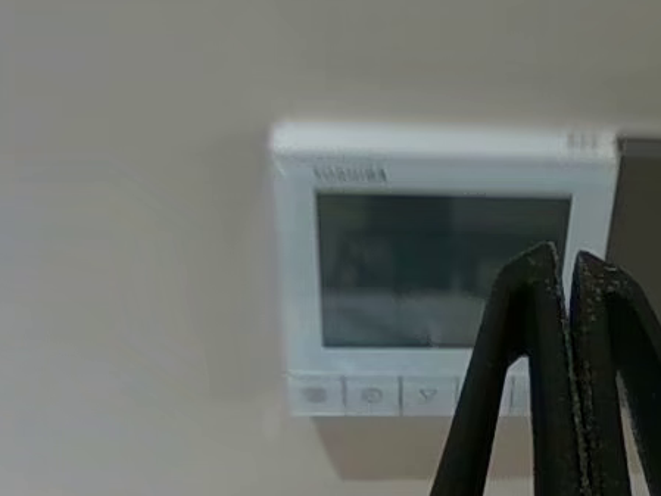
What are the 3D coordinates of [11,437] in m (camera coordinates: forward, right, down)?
(0.320, -0.100, 0.061)

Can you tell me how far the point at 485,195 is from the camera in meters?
0.241

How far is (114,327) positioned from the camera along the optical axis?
0.294 metres

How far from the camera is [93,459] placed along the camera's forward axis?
1.059ft

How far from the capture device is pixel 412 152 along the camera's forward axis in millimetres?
238

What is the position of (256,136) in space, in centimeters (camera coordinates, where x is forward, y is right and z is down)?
(25.8, -1.8, -2.9)

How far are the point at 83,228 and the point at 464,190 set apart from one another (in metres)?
0.107

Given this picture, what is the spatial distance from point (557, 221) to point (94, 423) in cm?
16.2

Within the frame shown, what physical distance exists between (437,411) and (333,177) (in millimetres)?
80

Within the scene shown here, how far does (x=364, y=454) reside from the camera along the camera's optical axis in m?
0.313

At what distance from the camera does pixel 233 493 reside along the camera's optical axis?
0.327m

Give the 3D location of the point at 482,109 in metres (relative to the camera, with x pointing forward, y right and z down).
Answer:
(0.246, 0.040, -0.035)

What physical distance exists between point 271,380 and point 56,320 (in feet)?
0.210

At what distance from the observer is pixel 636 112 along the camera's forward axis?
0.242m

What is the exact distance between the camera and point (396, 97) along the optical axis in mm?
247

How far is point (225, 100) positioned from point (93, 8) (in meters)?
0.037

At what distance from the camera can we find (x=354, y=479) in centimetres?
31.9
